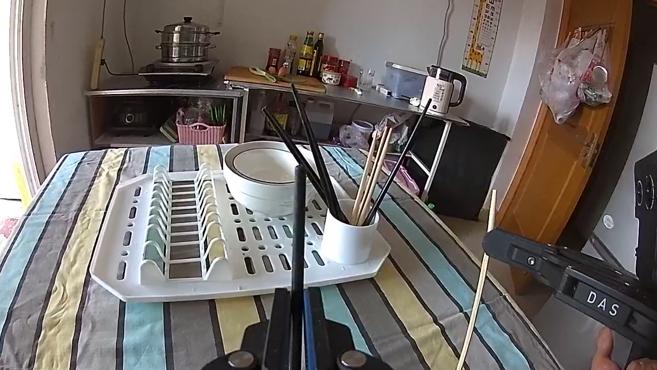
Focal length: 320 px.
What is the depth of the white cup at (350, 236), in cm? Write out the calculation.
Physical size ≈ 6.4 cm
Edge pixels: (323, 231), (373, 241)
Size in the image = √((373 − 323)² + (241 − 231)²) = 51 px
Distance from the camera = focal length × physical size / size in the image = 320 × 6.4 / 51 = 40.2 cm
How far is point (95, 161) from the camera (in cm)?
55.1
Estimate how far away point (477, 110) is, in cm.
182.6
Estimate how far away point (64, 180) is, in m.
0.481
